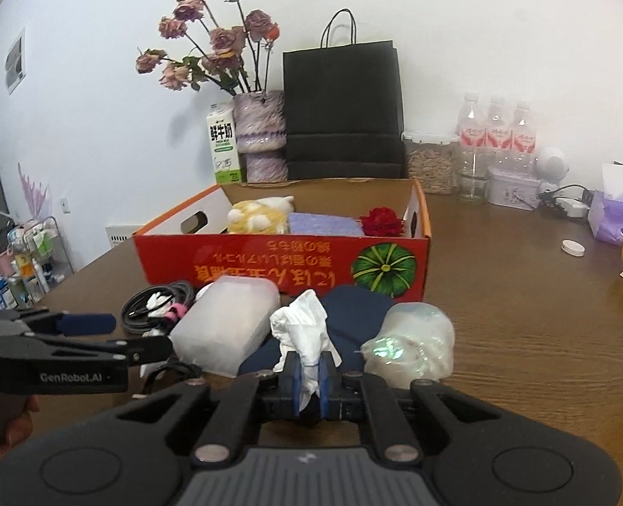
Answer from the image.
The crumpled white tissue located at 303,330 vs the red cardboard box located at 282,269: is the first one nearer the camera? Yes
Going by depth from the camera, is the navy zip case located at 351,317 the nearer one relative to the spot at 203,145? Yes
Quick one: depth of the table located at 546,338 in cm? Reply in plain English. Maybe 22.8 cm.
